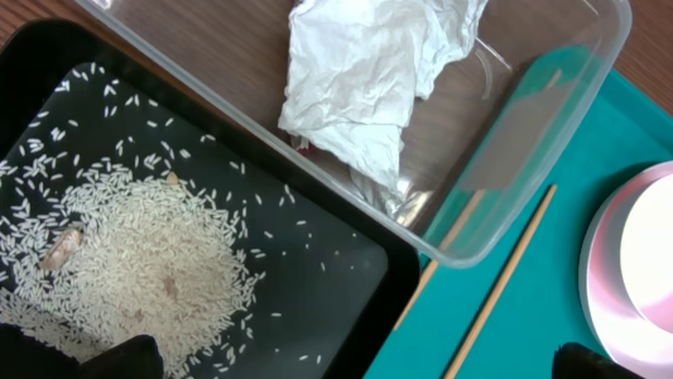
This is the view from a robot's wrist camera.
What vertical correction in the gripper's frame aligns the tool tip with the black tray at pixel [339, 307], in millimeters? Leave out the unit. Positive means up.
-115
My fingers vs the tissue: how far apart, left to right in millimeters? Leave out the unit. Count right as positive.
11
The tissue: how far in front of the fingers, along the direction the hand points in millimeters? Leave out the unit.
202
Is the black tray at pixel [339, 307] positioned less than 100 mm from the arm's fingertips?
nope
